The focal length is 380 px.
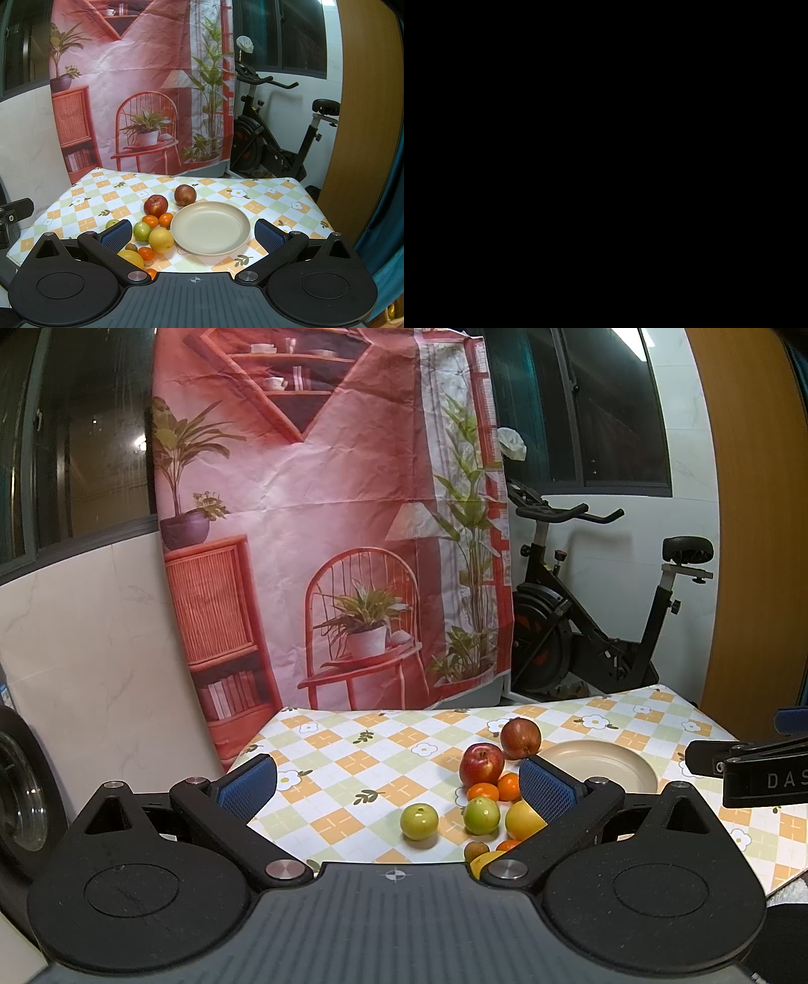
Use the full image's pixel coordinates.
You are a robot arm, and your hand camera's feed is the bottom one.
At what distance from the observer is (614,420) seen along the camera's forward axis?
1.227 m

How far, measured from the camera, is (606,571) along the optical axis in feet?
4.817

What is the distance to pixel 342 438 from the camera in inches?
36.41

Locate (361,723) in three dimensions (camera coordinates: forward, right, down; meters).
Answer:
(0.736, -0.069, 0.104)

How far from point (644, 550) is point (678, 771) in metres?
1.237

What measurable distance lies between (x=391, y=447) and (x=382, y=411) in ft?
0.404

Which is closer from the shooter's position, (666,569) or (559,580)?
(666,569)

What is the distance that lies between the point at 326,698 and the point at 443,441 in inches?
37.46

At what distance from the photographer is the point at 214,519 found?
0.786 m

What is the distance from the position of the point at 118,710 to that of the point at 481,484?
1.497 meters

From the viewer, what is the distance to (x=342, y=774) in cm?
57.8

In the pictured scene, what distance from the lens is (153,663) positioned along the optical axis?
1.018 m

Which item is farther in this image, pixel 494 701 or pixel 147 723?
pixel 494 701

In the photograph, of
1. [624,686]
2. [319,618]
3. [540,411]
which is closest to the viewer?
[319,618]

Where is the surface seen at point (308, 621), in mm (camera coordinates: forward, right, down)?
(1012, -240, -133)

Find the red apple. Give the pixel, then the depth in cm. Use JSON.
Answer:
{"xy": [481, 763], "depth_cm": 48.6}

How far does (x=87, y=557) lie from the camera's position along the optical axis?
0.817 meters

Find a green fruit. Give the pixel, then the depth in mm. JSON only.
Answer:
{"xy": [418, 822], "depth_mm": 418}

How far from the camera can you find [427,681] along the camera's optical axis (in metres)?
1.338
